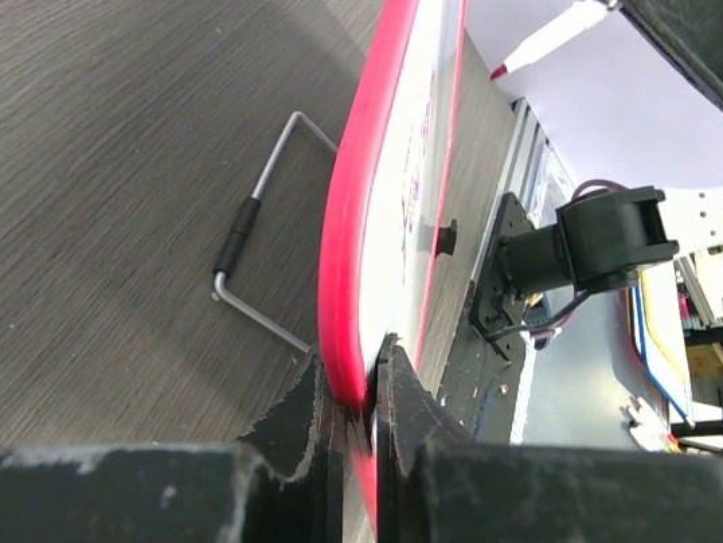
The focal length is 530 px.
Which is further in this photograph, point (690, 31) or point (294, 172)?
point (294, 172)

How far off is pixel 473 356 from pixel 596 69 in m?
0.44

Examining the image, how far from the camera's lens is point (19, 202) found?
0.731 ft

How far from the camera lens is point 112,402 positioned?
0.23 metres

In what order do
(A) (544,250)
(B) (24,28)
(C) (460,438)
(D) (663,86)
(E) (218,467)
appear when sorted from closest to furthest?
(E) (218,467) < (C) (460,438) < (B) (24,28) < (A) (544,250) < (D) (663,86)

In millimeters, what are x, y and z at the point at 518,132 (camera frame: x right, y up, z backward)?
(204, 181, -691)

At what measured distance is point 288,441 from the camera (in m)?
0.08

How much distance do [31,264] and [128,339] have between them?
0.05 m

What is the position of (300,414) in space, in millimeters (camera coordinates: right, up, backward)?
(-11, -25, -90)

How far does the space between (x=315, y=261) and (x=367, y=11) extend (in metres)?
0.27

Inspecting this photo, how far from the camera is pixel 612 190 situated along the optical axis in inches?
18.24

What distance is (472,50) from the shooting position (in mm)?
652

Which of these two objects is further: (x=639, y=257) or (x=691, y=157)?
(x=691, y=157)

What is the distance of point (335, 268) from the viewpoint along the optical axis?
8.9cm

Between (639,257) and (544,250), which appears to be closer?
(639,257)

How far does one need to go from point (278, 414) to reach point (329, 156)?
1.032 ft

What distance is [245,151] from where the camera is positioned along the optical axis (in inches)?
12.84

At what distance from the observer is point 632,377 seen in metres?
0.79

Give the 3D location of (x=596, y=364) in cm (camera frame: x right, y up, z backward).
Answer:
(31.5, -12.5, -69.7)

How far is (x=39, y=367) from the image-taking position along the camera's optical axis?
8.32 inches

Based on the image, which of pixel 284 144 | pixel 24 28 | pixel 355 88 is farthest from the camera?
pixel 355 88

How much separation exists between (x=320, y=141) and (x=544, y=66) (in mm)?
445

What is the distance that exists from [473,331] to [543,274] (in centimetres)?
9.1
